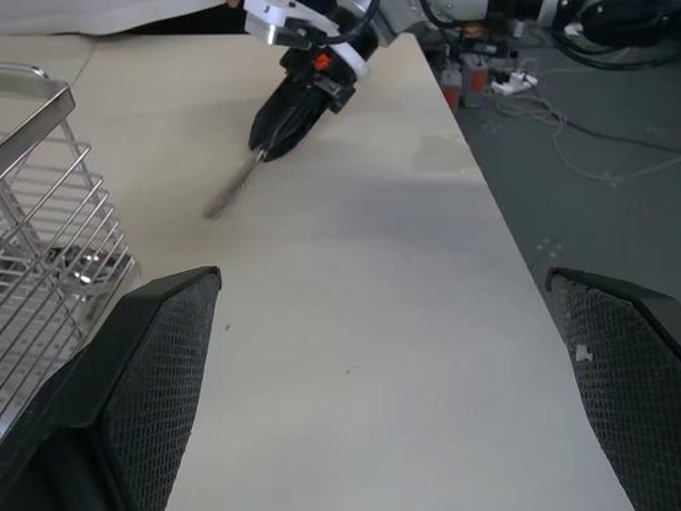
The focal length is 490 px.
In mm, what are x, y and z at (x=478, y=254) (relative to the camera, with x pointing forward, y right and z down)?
(345, 97, -1)

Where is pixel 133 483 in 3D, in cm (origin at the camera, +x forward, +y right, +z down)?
(6.5, -2.8, 3.0)

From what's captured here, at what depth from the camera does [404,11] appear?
1.246 feet

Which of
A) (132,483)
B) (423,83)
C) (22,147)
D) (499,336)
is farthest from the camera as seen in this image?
(423,83)

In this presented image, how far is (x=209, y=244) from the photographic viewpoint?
0.34 metres

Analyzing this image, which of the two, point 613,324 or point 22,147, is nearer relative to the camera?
point 613,324

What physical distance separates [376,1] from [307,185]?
14.9 centimetres

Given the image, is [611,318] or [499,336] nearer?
[611,318]

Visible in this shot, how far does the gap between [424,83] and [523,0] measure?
0.619 ft

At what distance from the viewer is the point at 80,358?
2.58 inches

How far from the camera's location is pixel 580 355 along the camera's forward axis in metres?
0.09

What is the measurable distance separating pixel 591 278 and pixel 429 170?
33.5 cm

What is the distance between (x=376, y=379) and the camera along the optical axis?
27.1 cm

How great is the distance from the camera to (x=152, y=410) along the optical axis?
0.229 ft

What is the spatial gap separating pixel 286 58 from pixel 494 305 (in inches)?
9.69

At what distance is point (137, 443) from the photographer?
0.07 meters

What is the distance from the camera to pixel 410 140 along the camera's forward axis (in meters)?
0.45

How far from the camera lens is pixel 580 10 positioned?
0.34m

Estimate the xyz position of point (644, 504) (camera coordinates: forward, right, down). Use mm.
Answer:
(72, 45, 37)

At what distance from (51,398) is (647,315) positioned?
0.09m

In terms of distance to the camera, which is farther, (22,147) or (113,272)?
(113,272)

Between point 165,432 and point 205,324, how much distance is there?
24 mm

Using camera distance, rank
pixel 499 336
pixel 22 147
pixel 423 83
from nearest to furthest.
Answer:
pixel 22 147
pixel 499 336
pixel 423 83
